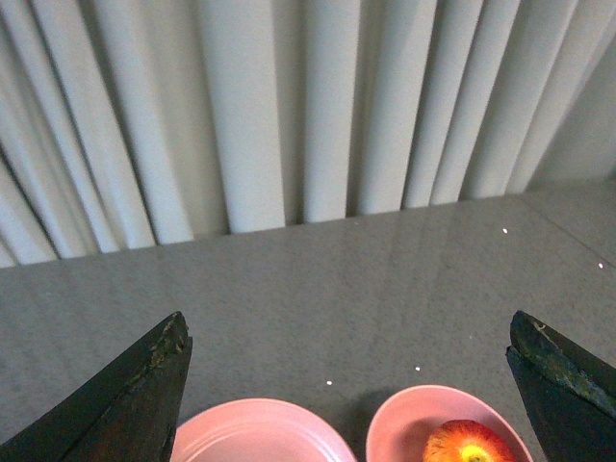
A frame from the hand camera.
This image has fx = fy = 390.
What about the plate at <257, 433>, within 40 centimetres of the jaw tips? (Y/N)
Y
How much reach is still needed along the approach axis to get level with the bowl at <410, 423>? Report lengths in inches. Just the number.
6
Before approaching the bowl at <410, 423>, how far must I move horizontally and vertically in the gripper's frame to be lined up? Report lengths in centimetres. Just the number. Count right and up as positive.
[9, -26]
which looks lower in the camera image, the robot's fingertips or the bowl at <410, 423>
the bowl at <410, 423>
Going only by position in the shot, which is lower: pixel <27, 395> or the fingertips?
pixel <27, 395>
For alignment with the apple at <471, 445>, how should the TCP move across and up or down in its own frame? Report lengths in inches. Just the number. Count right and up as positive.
[5, -9]
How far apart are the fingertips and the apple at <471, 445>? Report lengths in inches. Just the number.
11
